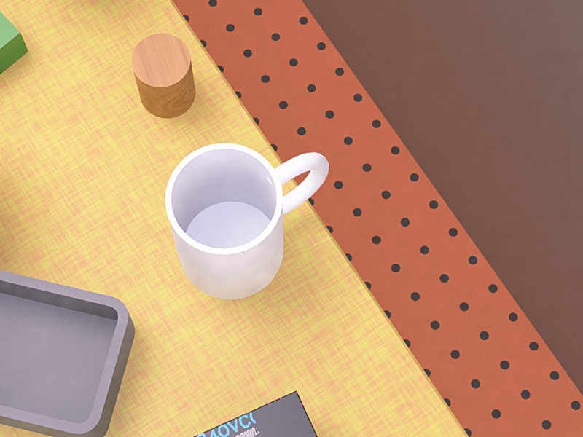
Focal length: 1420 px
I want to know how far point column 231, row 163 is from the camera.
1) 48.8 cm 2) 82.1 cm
2)
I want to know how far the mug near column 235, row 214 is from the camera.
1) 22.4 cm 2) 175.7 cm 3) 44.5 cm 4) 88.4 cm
4)
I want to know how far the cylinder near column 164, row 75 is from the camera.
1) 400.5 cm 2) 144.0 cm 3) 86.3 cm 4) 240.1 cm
3)
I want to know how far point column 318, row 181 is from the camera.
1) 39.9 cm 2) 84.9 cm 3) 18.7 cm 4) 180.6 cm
2)
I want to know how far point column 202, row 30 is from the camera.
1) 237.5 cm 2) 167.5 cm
2)
